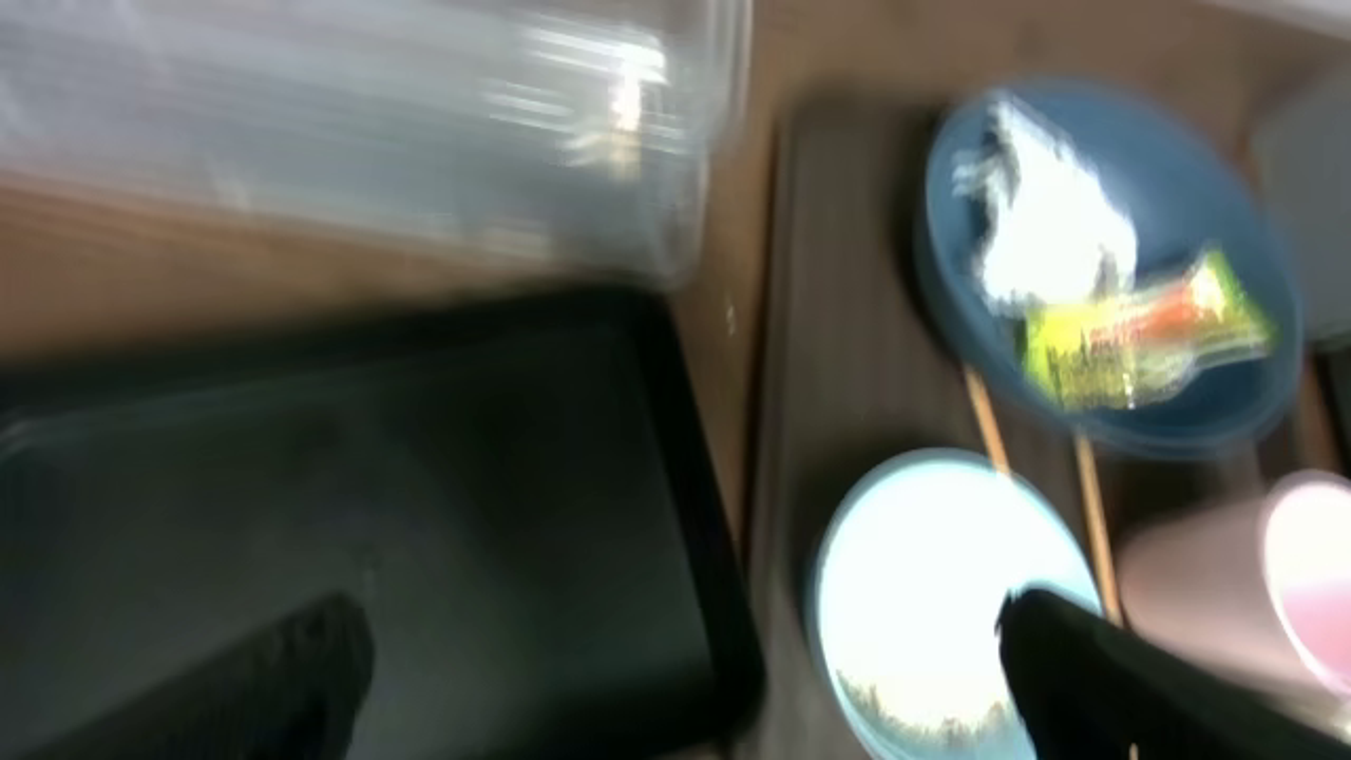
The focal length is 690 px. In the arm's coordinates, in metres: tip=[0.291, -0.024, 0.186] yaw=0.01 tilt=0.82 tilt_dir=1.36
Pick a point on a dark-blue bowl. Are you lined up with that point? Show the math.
Dark-blue bowl: pixel (1170, 180)
Where the gripper would land if it went straight down: (568, 623)
Offset right in the picture ≈ 0.306 m
Offset up in the picture ≈ 0.228 m
Picture right, in the arm's axes = (cos(yaw), sin(yaw)) = (cos(0.01), sin(0.01)) = (1.000, 0.010)
Picture up, in the arm's axes = (-sin(yaw), cos(yaw)) = (-0.010, 1.000)
Move = offset right × picture right + offset up × picture up = 0.306 × (1.000, 0.010) + 0.228 × (-0.010, 1.000) = (0.304, 0.231) m
New position = tip + move = (0.291, -0.024) + (0.304, 0.231) = (0.595, 0.207) m
Distance to move = √(0.304² + 0.231²) = 0.382 m
Lined up (within 0.02 m)? 0.382 ≥ 0.02, so no
